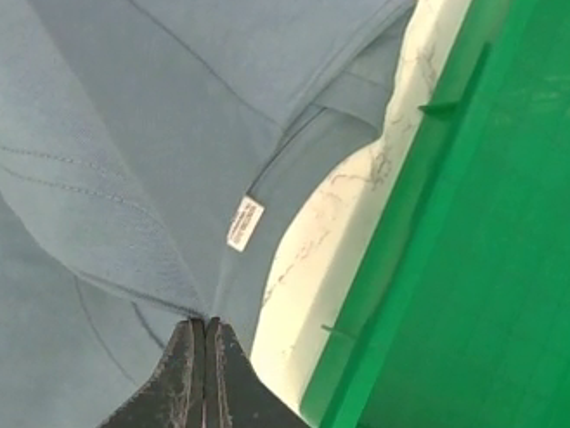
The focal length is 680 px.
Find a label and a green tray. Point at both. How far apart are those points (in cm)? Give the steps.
Label: at (250, 210), depth ≈ 33.6 cm
Green tray: at (558, 300), depth ≈ 40.0 cm
Gap in the image plane ≈ 19.3 cm
Depth gap = 40.0 - 33.6 = 6.4 cm
Total distance = √(gap in the image plane² + depth gap²) = √(19.3² + 6.4²) = 20.3 cm
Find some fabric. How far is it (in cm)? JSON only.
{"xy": [77, 14], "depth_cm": 29.9}
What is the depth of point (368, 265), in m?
0.35
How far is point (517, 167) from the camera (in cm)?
38.3
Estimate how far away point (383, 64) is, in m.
0.34
